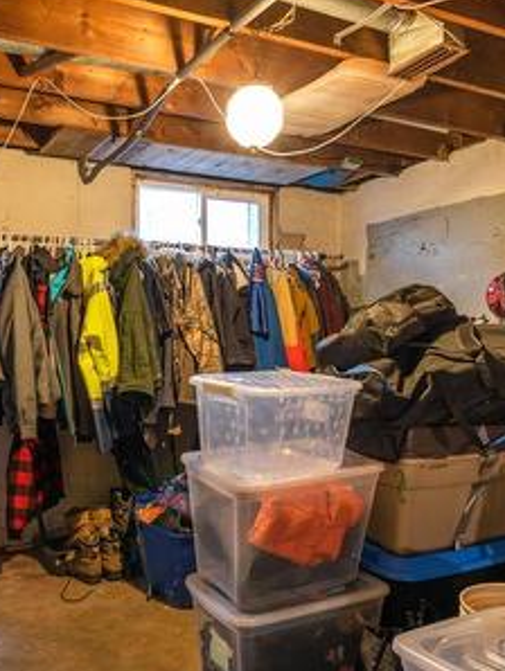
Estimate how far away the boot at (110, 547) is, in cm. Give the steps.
Edges: (105, 507), (114, 579)
True span ~ 36.3 cm
Span in the image = sqrt((114 - 105)**2 + (579 - 507)**2) = 73 px
Focal length ~ 620 px
Distance = focal length * true span / span in the image = 620 * 36.3 / 73 = 308.3 cm
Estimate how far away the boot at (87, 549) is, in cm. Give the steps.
Edges: (84, 509), (84, 580)
True span ~ 35.8 cm
Span in the image = 580 - 509 = 71 px
Distance = focal length * true span / span in the image = 620 * 35.8 / 71 = 312.6 cm
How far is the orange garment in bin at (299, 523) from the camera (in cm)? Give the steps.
Edges: (252, 521), (360, 521)
True span ~ 31.0 cm
Span in the image = 360 - 252 = 108 px
Distance = focal length * true span / span in the image = 620 * 31.0 / 108 = 178.0 cm
